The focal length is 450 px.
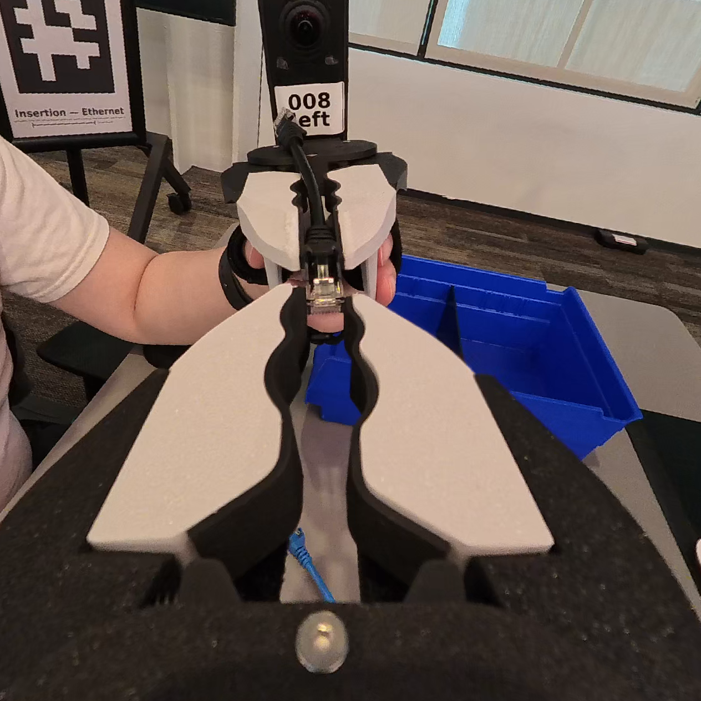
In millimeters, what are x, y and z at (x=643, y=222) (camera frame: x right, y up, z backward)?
(1819, 816, -2899)

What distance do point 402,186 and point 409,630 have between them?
186 mm

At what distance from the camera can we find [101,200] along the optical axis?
220.4 centimetres

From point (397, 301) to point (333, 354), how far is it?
5.68 inches

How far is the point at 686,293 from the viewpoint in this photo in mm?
2569

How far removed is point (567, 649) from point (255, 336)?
77 mm

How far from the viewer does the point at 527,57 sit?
243.7 cm

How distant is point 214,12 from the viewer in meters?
1.317

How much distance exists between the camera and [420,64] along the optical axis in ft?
8.037

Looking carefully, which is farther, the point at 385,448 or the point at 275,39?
the point at 275,39

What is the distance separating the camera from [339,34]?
22.2cm

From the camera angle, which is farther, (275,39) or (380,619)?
(275,39)

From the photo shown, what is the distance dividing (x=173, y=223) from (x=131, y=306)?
1.940m

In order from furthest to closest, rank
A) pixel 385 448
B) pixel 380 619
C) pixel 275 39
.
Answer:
pixel 275 39 → pixel 385 448 → pixel 380 619

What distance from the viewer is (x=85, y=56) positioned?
0.691 metres

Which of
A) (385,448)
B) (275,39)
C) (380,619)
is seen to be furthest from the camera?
(275,39)

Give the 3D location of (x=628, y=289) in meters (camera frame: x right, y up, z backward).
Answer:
(1.467, 0.336, -2.477)

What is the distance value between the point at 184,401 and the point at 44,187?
42.2 cm

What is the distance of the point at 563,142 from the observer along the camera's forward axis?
2.647 meters

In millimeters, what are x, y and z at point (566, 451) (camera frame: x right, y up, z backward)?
(36, -17, -80)

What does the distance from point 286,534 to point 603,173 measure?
10.642ft

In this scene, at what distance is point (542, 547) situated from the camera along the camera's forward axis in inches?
2.58
